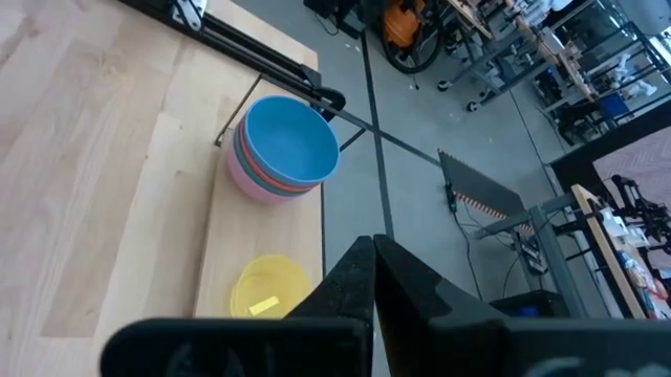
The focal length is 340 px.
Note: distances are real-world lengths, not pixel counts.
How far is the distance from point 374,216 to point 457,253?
31.64 inches

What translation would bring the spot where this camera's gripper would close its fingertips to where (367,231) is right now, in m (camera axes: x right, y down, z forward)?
(0.169, 0.225, 1.898)

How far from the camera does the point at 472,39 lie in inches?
149.55

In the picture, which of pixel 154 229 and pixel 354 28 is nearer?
pixel 154 229

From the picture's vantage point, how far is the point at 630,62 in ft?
15.818

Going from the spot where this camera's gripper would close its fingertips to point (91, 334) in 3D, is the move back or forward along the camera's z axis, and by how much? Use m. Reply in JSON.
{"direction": "forward", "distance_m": 0.272}

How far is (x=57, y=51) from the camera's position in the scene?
497 mm

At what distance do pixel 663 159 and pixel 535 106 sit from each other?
2709 mm

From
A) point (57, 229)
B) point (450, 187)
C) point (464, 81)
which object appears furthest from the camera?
point (464, 81)

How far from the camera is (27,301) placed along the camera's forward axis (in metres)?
0.361

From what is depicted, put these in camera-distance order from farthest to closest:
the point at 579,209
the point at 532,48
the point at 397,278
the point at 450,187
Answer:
the point at 532,48, the point at 450,187, the point at 579,209, the point at 397,278

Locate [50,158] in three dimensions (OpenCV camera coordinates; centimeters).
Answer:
(-37.0, -4.2, 43.2)

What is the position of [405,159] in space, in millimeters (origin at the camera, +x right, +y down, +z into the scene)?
(527, -243, 2620)

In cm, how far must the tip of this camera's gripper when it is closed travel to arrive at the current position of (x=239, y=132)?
39.2

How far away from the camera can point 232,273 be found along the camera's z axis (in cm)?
46.8

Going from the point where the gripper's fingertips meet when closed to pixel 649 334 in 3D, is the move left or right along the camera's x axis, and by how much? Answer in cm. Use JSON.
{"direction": "right", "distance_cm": 2.1}

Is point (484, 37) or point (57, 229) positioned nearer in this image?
point (57, 229)

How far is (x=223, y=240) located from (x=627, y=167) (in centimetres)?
491.2

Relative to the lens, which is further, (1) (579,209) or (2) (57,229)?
(1) (579,209)

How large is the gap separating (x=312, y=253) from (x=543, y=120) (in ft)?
21.649

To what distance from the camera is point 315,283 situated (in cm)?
54.3

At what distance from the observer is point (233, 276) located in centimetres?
46.7

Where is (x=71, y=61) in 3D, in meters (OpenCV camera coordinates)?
(-0.401, -0.196, 0.504)

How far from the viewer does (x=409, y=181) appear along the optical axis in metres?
2.517

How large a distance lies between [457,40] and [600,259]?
301.5 centimetres

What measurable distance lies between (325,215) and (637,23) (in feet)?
18.524

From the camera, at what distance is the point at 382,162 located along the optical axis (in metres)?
2.412
